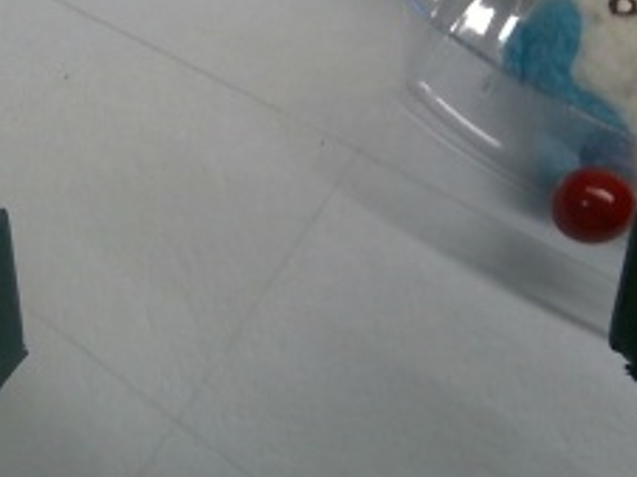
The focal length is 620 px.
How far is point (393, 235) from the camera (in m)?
0.172
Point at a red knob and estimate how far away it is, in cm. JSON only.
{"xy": [593, 204], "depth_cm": 13.3}
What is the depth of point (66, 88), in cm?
20.7
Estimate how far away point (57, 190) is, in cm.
19.1
